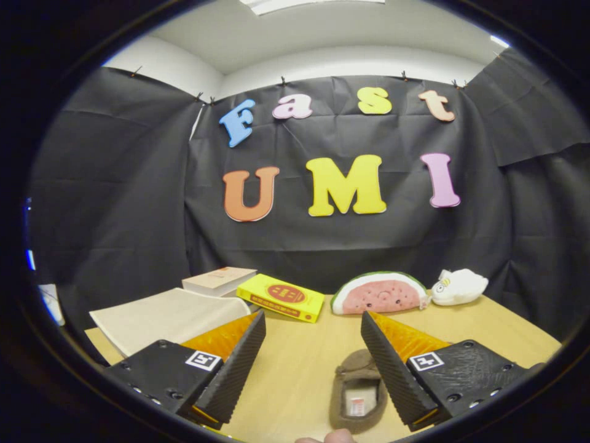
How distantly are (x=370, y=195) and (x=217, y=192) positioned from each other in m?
0.825

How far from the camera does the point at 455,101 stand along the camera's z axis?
663 mm

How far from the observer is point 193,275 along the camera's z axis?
42.36 inches

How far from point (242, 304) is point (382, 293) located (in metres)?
0.394

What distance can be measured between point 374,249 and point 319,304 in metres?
0.400

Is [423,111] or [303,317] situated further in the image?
[423,111]

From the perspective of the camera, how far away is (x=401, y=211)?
79.0 centimetres

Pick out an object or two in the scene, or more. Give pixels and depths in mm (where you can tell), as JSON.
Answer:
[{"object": "white plush toy", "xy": [459, 286], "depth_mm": 411}, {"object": "beige storage box", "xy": [169, 317]}, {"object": "brown slipper-like shoe", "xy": [359, 387]}, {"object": "yellow book", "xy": [281, 297], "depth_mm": 564}, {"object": "wooden table", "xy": [475, 325]}, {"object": "watermelon-slice plush", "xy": [380, 293], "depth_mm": 504}]

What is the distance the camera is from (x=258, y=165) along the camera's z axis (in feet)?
3.375

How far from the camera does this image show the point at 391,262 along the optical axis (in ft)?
2.598

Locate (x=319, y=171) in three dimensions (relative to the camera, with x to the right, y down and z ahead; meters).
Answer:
(0.114, -0.272, 0.917)

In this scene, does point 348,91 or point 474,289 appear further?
point 348,91

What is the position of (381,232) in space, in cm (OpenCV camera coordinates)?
(37.7, 5.7, 81.2)

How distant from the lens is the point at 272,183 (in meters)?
0.992

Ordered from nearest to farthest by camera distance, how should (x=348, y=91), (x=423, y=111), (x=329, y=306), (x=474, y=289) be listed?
(x=474, y=289)
(x=329, y=306)
(x=423, y=111)
(x=348, y=91)

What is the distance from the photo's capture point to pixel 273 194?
3.224 feet

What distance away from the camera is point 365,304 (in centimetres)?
50.8

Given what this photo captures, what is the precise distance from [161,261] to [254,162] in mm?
829
